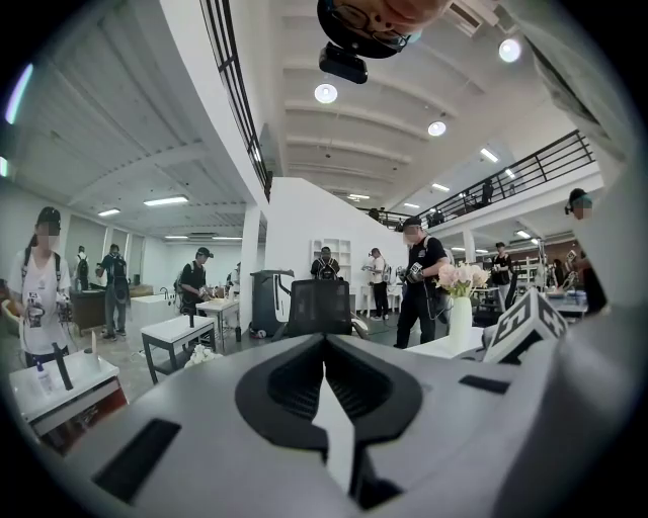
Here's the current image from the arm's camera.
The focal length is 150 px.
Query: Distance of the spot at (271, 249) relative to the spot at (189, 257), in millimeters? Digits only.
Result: 5009
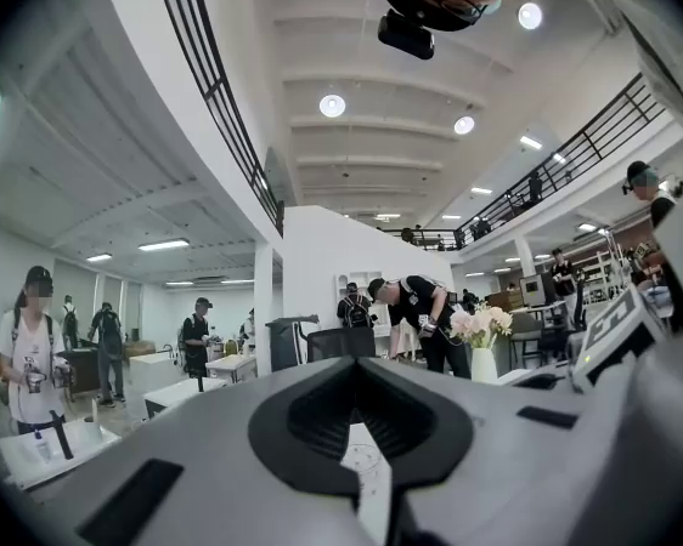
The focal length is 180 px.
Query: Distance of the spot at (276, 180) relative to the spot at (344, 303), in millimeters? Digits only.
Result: 5503
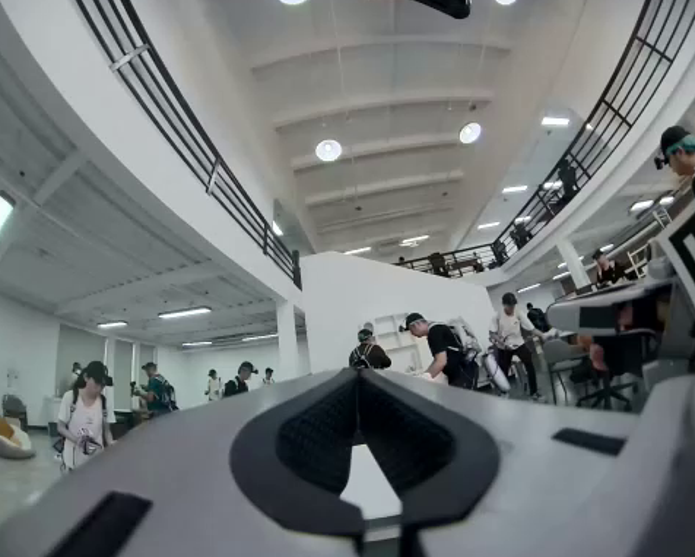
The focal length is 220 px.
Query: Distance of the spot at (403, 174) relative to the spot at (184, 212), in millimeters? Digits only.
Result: 7217
